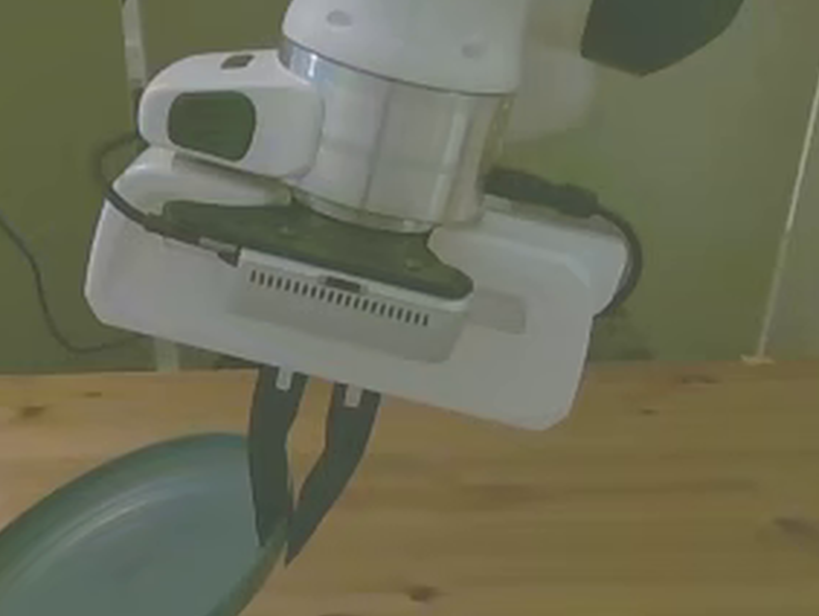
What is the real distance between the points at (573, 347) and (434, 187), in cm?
8.8
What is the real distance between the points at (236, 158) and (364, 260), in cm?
6.4
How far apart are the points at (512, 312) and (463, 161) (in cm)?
6.7
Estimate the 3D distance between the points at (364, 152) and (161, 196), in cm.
8.6
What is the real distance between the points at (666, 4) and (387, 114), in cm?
13.3
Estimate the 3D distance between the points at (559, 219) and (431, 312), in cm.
5.9
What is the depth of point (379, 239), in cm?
41.6
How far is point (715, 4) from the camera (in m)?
0.44
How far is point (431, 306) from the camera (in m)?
0.44
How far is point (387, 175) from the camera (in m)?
0.39
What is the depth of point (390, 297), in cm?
43.9
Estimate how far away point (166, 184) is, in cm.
42.9
